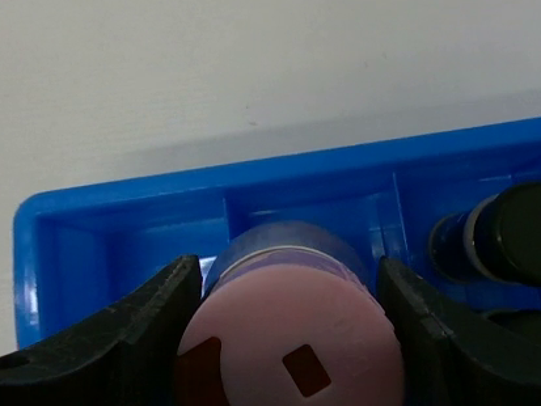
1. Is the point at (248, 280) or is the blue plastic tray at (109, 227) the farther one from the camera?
the blue plastic tray at (109, 227)
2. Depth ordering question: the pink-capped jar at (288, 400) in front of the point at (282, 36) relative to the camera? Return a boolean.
true
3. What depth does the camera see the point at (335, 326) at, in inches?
4.0 in
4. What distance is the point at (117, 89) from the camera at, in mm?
323 mm
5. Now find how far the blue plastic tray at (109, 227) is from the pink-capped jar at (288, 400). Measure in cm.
19.8 cm
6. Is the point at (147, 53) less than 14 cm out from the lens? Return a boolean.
false
